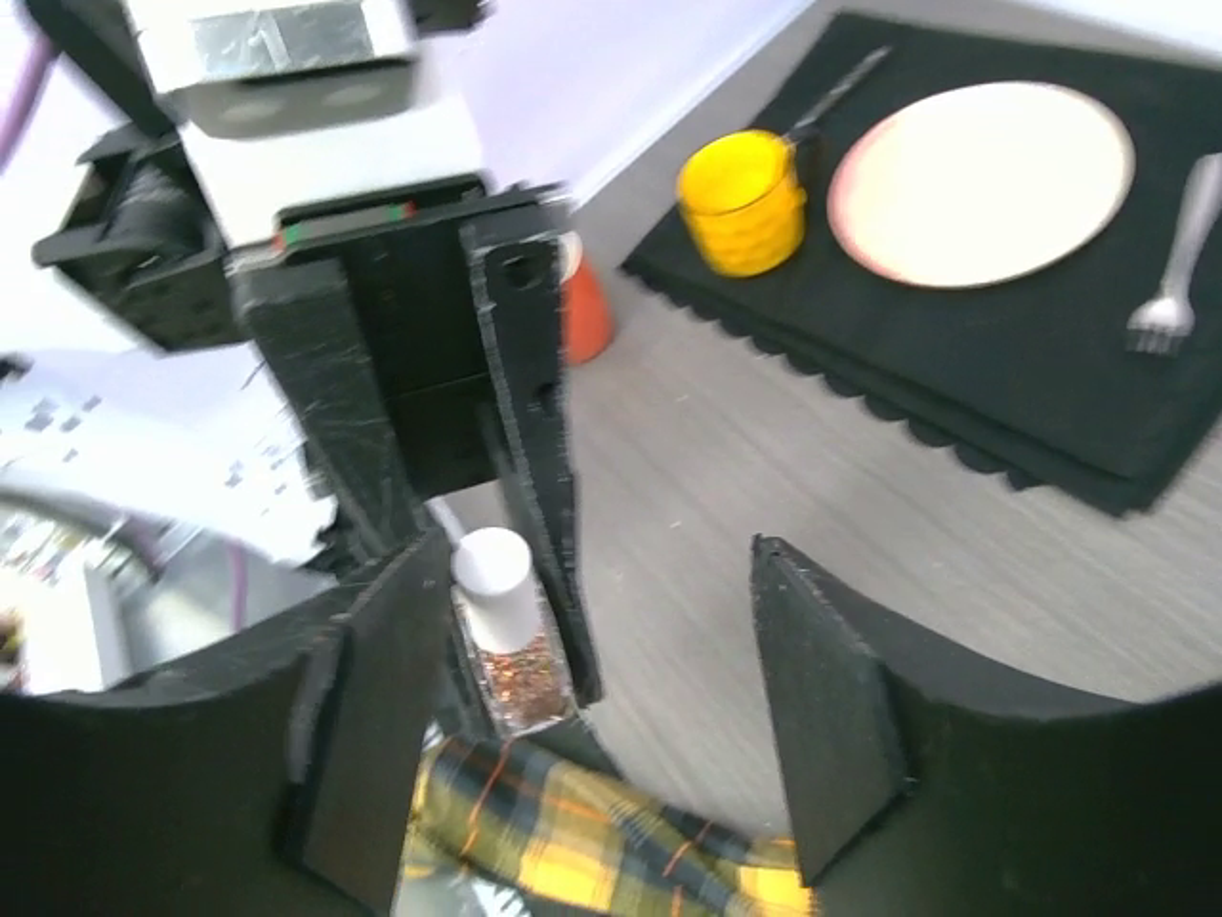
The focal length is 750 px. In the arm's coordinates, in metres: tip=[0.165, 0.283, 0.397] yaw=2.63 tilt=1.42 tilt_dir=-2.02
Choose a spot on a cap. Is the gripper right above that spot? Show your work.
Cap: pixel (495, 568)
Going straight down, the gripper lands at: (848, 784)
Offset right in the picture ≈ -0.020 m
Offset up in the picture ≈ -0.003 m
Picture right, in the arm's axes = (cos(yaw), sin(yaw)) = (cos(2.63), sin(2.63)) = (-0.872, 0.490)
Picture up, in the arm's axes = (-sin(yaw), cos(yaw)) = (-0.490, -0.872)
Move = offset right · picture right + offset up · picture up = -0.020 · (-0.872, 0.490) + (-0.003) · (-0.490, -0.872) = (0.019, -0.007) m
New position = tip + move = (0.165, 0.283) + (0.019, -0.007) = (0.184, 0.276) m
Length of the move = √(0.019² + (-0.007)²) = 0.02025 m
Lined up (within 0.02 m)? 0.02025 ≥ 0.02, so no
